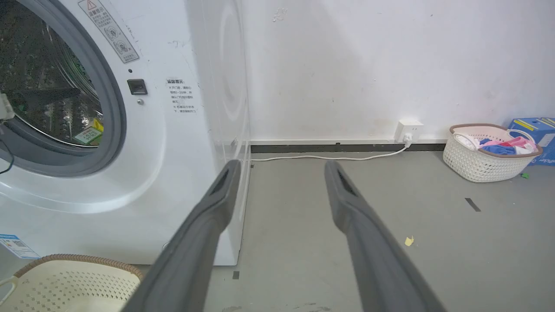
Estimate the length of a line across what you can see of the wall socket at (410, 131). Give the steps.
Physical size ≈ 10.6 cm
Edges: (396, 131), (421, 131)
Size in pixels = 421 - 396 = 25 px
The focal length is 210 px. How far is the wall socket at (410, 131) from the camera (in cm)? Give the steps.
Distance = focal length · physical size / size in pixels = 210 · 10.6 / 25 = 89.0 cm
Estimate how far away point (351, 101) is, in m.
0.849
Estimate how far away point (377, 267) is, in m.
0.063
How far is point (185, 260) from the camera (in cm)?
6.1
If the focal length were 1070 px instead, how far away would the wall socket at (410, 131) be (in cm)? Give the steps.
Distance = focal length · physical size / size in pixels = 1070 · 10.6 / 25 = 453.7 cm
